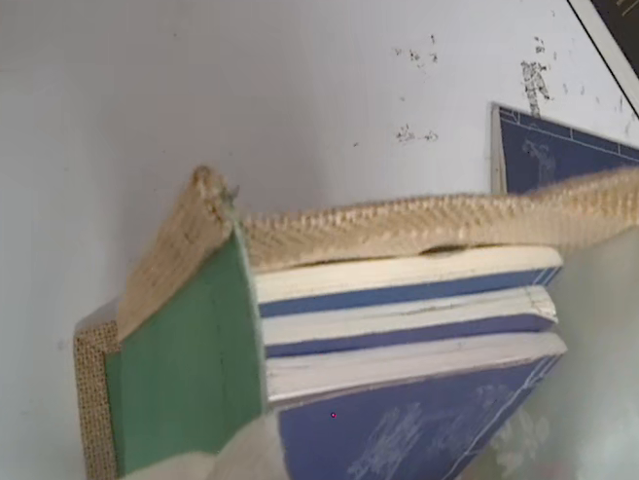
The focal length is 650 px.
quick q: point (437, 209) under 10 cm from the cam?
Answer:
no
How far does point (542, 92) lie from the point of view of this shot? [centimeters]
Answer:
About 49 cm.
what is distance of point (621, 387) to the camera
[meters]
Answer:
Approximately 0.23 m.
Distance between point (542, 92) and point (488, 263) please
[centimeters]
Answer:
31 cm
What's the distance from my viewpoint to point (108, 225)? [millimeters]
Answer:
The camera is 341 mm from point (108, 225).
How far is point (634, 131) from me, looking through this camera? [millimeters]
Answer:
530 mm from the camera.
